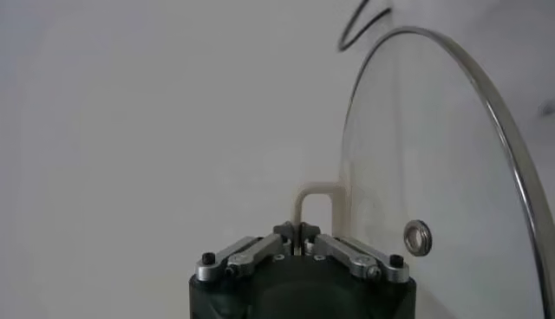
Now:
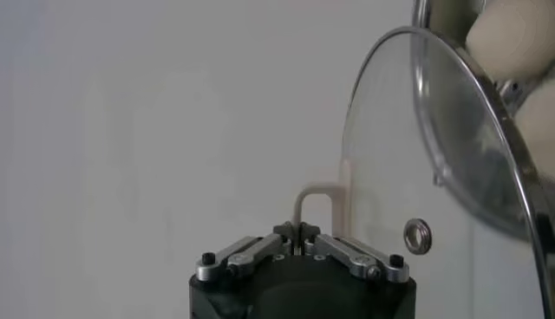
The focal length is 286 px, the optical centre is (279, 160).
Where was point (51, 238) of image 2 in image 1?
out of view
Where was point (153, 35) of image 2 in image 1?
out of view
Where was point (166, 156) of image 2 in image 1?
[44, 48]
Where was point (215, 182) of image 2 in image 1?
[102, 76]
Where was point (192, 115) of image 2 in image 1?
[71, 0]
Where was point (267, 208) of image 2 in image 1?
[162, 102]
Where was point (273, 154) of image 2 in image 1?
[166, 39]
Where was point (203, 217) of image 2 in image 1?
[90, 117]
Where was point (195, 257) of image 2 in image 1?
[83, 165]
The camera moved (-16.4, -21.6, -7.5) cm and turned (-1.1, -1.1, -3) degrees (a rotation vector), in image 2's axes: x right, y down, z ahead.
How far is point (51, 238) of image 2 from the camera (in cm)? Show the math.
In image 1: out of view, so can't triangulate
Depth: about 57.7 cm
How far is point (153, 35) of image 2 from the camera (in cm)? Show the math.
In image 1: out of view, so can't triangulate
Depth: about 55.6 cm
